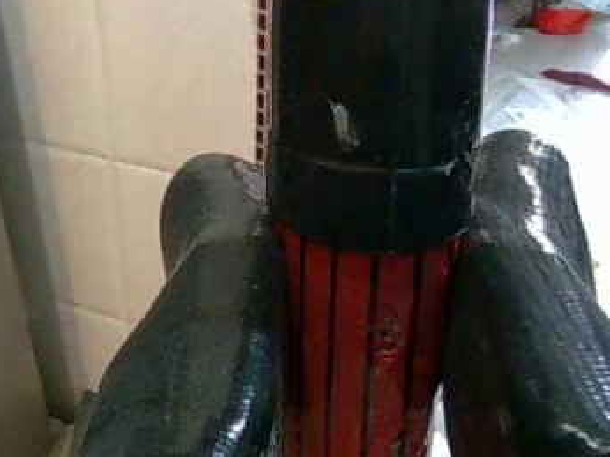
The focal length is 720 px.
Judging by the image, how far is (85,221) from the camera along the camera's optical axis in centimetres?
86.9

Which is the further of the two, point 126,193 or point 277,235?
point 126,193

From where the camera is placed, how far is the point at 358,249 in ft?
0.241

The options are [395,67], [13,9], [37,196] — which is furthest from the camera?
[37,196]

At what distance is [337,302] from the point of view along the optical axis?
0.077 m

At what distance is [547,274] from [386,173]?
0.72 inches

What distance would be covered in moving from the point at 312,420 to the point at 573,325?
0.119ft

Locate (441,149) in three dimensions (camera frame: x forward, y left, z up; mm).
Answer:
(70, -13, 8)

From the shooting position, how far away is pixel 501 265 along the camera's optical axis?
0.072m

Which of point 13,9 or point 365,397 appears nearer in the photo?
point 365,397

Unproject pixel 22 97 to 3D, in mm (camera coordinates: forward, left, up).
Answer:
(806, 323, 149)

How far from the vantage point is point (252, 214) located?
0.275 ft

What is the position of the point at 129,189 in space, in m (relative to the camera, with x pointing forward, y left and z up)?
(0.817, 0.201, 0.045)

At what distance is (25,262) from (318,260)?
0.935m

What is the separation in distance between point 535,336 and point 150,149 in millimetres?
742

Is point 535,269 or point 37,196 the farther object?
point 37,196

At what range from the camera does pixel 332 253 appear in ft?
0.245

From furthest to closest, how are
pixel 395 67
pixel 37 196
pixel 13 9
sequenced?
pixel 37 196 > pixel 13 9 > pixel 395 67

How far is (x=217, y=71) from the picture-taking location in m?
0.690

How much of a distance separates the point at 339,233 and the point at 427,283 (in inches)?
0.45

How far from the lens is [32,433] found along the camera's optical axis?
922mm

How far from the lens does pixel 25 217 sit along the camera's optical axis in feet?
2.944

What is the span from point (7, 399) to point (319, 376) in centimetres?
87.5
